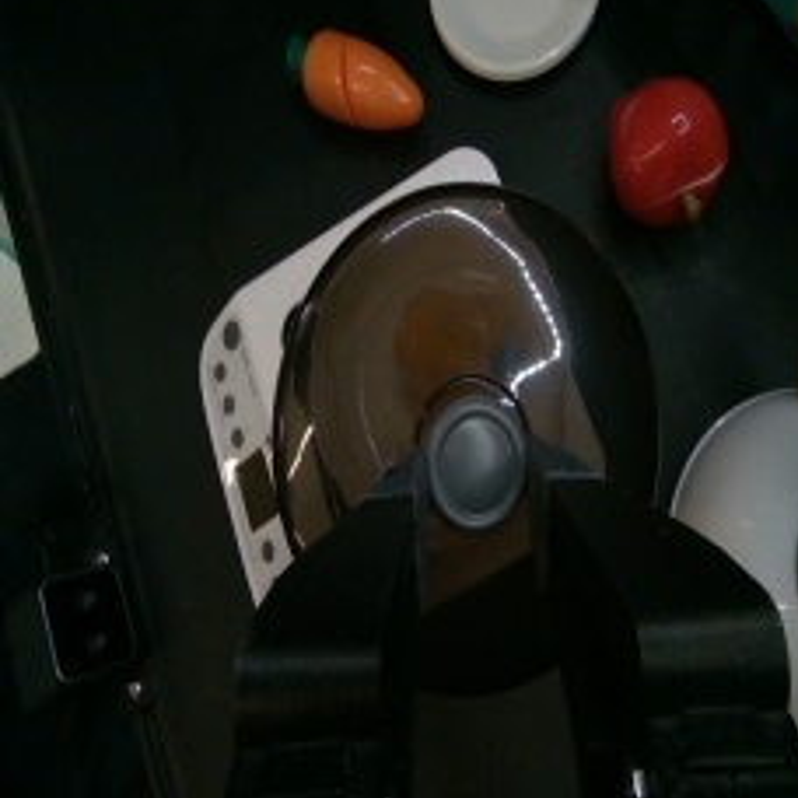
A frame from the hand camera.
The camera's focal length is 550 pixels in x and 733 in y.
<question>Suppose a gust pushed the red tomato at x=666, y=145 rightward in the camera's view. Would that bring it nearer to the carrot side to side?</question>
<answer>No</answer>
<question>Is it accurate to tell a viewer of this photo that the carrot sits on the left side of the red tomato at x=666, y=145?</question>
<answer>Yes</answer>
